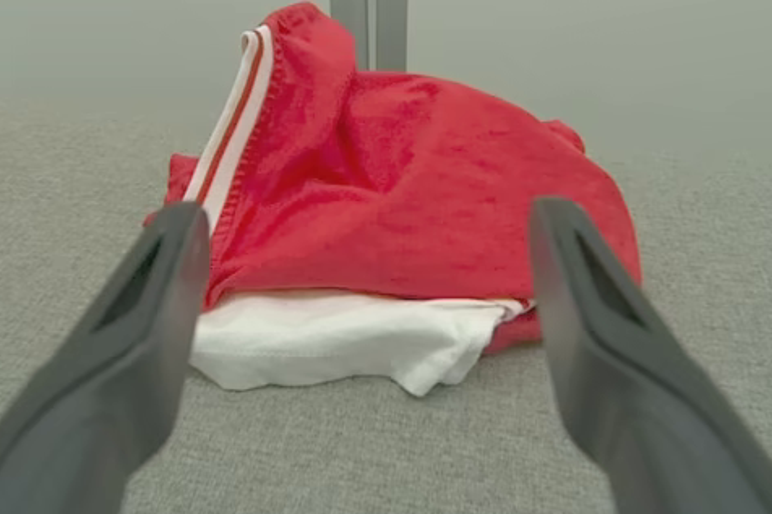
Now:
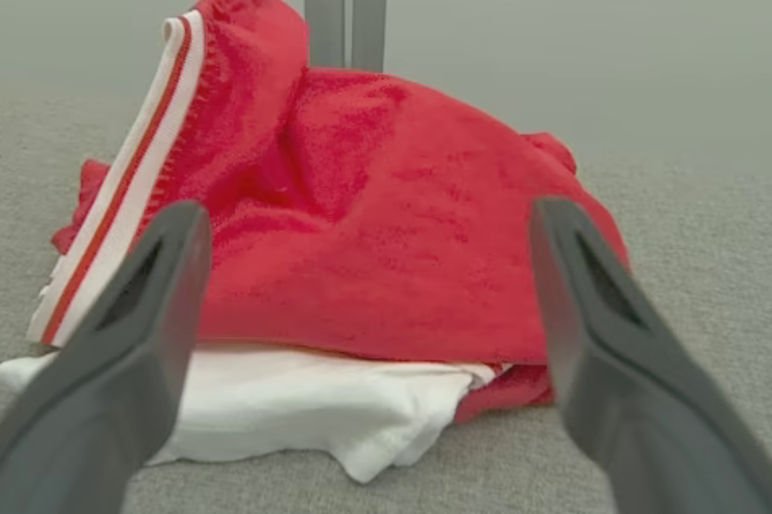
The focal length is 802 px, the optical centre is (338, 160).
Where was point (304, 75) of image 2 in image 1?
[353, 76]
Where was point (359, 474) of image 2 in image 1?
[415, 389]
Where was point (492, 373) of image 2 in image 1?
[521, 307]
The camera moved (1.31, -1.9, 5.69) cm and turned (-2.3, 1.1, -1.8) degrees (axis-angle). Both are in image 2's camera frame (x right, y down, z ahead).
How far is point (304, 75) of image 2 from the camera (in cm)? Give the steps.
Same point in image 1: (353, 76)
Lens distortion: small
Without the rotation = (353, 76) rotated by (2.3, -1.1, 1.8) degrees = (341, 44)
Parallax in x = 341 − 304 = 37 px
Pixels from centre = 341 − 338 = 3 px
Depth = (focal length × move right − pixels from centre × move ahead) / parallax = (802 × 1.31 − 3 × 5.69) / 37 = (1050.62 − 17.07) / 37 = 1033.55 / 37 = 27.9 cm
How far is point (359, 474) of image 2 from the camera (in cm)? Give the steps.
Same point in image 1: (415, 389)
Lens distortion: small
Without the rotation = (415, 389) rotated by (2.3, -1.1, 1.8) degrees = (392, 356)
Parallax in y = 356 − 474 = -118 px
Pixels from centre = 356 − 160 = 196 px
Depth = (focal length × move down − pixels from centre × move ahead) / parallax = (802 × (-1.9) − 196 × 5.69) / (-118) = (-1523.8 − 1115.24) / (-118) = -2639.04 / (-118) = 22.4 cm
